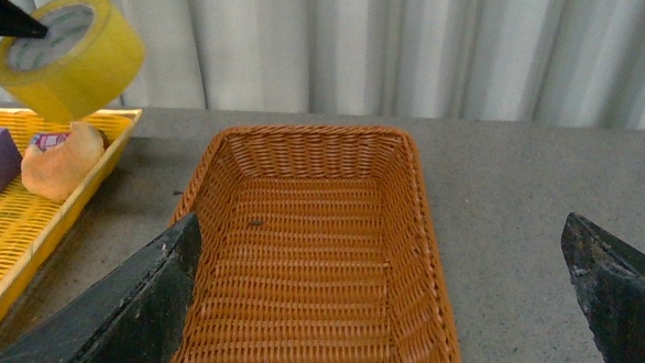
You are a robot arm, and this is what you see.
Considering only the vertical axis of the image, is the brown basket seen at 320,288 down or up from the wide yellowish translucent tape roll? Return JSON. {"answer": "down"}
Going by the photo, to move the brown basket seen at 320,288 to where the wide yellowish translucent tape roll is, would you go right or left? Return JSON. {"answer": "left"}
